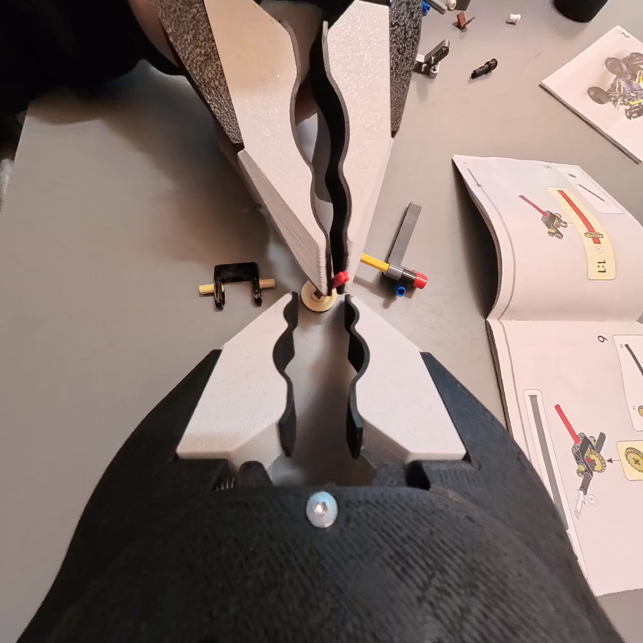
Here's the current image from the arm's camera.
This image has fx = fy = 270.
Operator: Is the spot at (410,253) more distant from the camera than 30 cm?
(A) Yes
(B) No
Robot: (B) No
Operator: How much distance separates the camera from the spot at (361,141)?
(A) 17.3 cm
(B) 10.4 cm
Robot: (B) 10.4 cm
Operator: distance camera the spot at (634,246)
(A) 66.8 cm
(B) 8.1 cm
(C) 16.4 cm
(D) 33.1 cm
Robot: (C) 16.4 cm
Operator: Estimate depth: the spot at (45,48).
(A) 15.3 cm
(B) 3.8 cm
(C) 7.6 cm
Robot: (A) 15.3 cm
